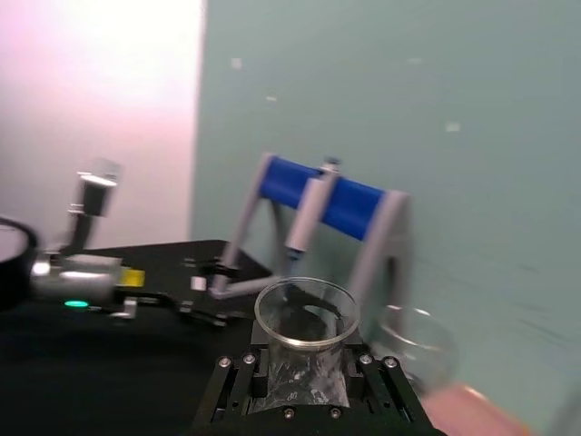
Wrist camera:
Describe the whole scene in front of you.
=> My black gripper is holding a clear, round-rimmed container at the bottom of the view, with another clear container behind it to the right. Beyond it, a grey stand with a blue panel holds a pale, pipette-like tool, and a silver and black device sits to the left by a black surface. The background is a plain greenish wall beside a bright white and pinkish area.
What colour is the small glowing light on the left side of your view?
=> The small glowing light is green.
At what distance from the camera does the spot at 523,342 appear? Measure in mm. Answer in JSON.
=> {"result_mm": 403}
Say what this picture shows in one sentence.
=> A black gripper holds a clear, open-topped container in front of a black table, with a blue and grey rack and another robotic-looking device in the background.
